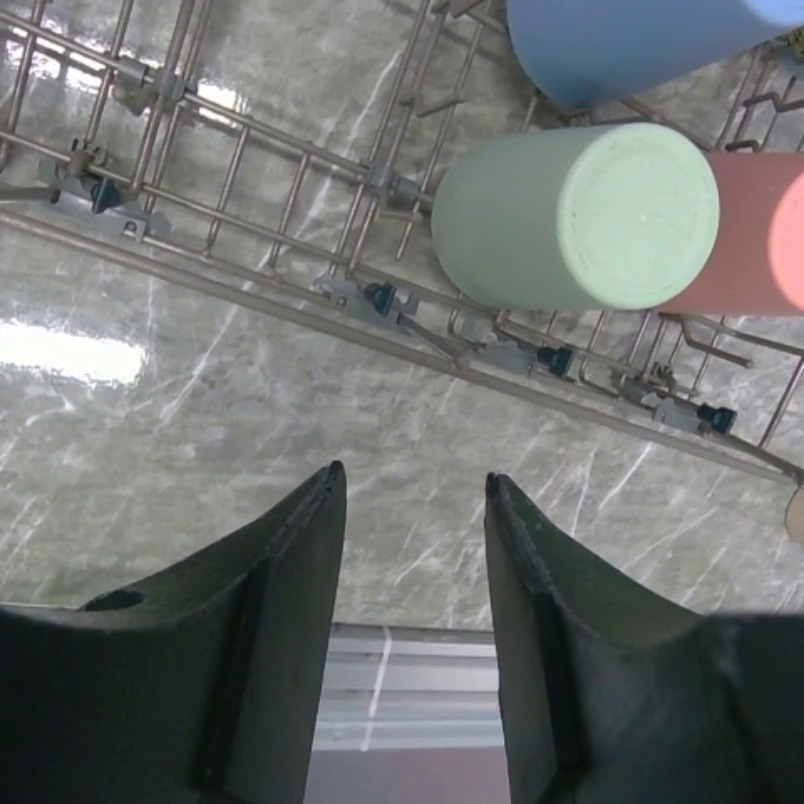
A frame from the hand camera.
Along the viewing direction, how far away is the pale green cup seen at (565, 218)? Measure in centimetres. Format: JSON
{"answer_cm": 21}
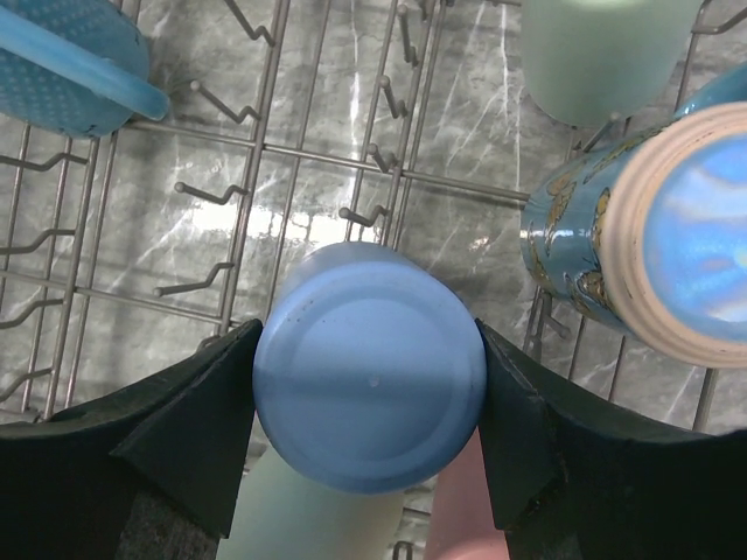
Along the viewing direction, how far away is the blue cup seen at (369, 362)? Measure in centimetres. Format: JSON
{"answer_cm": 11}
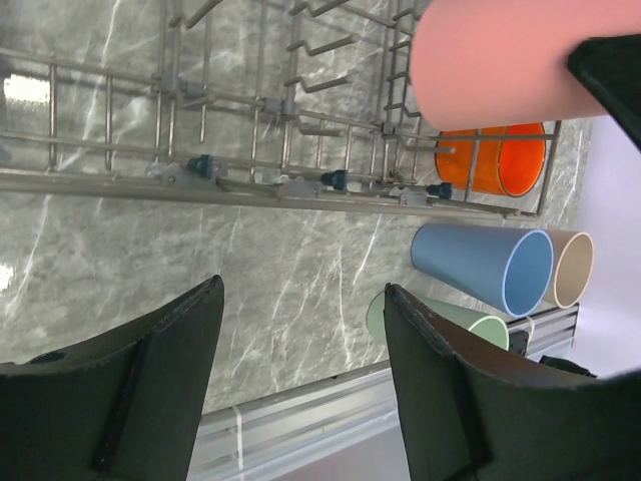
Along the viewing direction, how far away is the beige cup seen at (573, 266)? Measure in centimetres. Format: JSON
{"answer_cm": 46}
